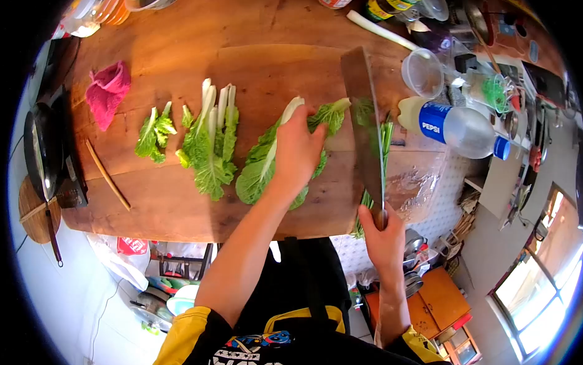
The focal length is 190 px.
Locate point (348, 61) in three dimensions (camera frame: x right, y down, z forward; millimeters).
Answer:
(103, -228, 295)

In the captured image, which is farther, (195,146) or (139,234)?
(139,234)

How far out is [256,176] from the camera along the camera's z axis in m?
0.364

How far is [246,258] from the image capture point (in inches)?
8.93

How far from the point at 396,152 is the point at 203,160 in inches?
16.40

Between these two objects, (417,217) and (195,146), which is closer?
(195,146)

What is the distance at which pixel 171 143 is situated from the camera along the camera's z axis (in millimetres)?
330

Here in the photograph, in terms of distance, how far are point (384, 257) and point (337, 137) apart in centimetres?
24.5

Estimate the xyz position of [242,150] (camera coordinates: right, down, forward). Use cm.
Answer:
(-9.4, -6.1, 35.5)

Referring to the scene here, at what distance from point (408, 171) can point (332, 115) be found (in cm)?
27.7

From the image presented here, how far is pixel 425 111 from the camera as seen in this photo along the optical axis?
0.259 meters

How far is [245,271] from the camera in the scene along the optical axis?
22.6 centimetres

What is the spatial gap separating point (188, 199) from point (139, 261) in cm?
73.6

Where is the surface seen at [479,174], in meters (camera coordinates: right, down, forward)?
(2.085, -0.099, 1.345)

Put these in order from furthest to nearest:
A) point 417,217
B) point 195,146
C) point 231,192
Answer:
point 417,217 → point 231,192 → point 195,146

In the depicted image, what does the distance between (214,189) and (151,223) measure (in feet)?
0.838

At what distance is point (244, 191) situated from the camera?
0.374 metres

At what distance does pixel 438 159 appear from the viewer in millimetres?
423

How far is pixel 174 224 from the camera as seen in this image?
1.369ft

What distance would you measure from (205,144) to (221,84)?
111mm

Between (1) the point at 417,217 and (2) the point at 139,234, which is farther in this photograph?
(1) the point at 417,217

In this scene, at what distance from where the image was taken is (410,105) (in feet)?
1.003

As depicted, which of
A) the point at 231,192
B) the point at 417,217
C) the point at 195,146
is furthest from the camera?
the point at 417,217
